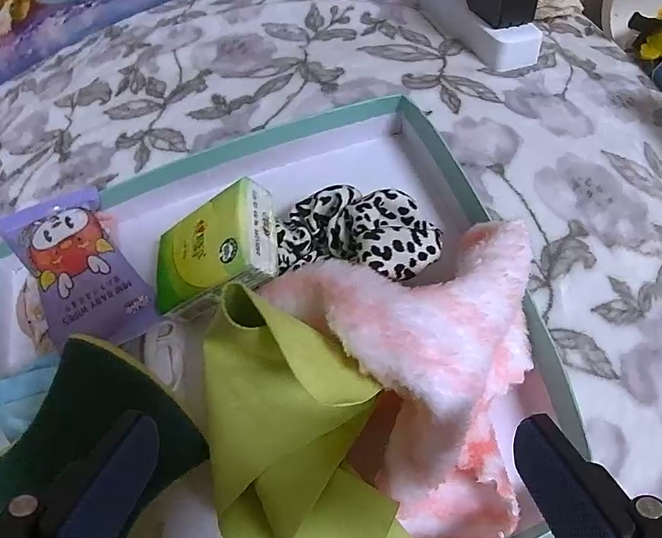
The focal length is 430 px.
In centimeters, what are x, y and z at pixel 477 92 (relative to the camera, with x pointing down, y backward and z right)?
(-12.7, -27.6, 10.4)

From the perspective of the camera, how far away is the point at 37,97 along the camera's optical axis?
0.36 metres

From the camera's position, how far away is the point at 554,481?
0.08m

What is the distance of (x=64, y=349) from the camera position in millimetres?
148

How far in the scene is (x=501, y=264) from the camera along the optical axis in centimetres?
14.3

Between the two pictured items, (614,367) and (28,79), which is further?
(28,79)

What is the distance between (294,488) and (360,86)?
25.9 centimetres

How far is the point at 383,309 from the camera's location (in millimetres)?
129

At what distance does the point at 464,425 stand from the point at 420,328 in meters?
0.04

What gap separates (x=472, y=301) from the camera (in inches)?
5.08

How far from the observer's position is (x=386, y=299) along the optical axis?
13.0 cm

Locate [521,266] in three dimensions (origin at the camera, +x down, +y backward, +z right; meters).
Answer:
(-0.002, -0.148, 0.070)

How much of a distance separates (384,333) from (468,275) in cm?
3.5

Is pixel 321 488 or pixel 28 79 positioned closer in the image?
pixel 321 488

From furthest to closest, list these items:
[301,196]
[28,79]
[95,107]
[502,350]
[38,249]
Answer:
[28,79], [95,107], [301,196], [38,249], [502,350]

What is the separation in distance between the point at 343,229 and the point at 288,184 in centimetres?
7.2

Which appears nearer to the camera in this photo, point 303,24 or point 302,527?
point 302,527

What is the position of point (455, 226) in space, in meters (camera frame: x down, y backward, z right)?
(-0.023, -0.218, 0.065)

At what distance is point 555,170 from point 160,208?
247mm

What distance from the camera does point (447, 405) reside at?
0.13m

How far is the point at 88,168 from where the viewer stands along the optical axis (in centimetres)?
28.6

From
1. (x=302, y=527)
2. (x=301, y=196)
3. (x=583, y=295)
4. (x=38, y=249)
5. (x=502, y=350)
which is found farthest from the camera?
(x=301, y=196)

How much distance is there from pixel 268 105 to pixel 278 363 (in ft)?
0.66
